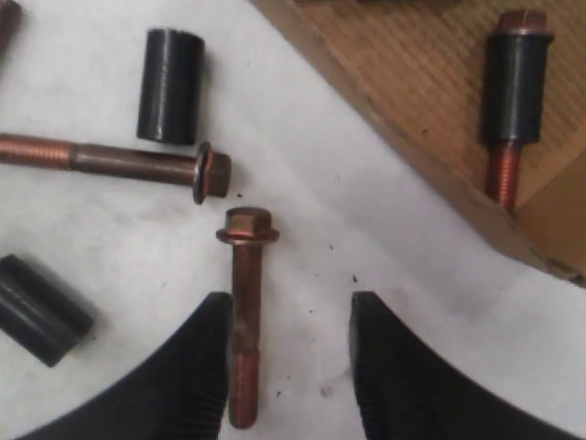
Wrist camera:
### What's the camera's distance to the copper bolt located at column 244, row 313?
Around 14.4 cm.

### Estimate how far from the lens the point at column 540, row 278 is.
Around 16.8 cm.

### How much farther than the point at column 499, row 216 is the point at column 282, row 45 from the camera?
Around 2.5 cm.

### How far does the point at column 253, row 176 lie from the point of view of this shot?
Around 15.3 cm.

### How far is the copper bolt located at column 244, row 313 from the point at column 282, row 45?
Around 9.0 cm.

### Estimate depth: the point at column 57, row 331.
Around 13.5 cm.

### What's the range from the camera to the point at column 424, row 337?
Around 16.5 cm.

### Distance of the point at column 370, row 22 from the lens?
Around 15.4 cm.

